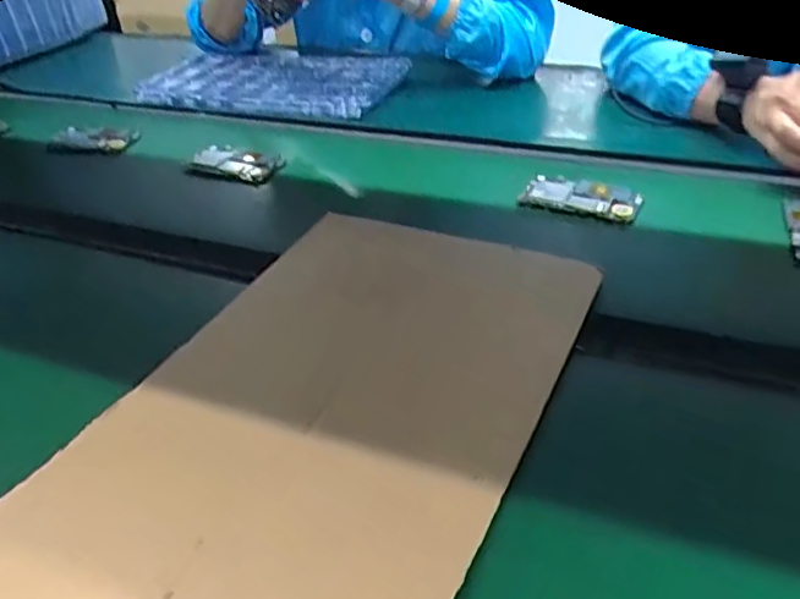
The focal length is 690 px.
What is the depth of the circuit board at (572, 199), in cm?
74.6
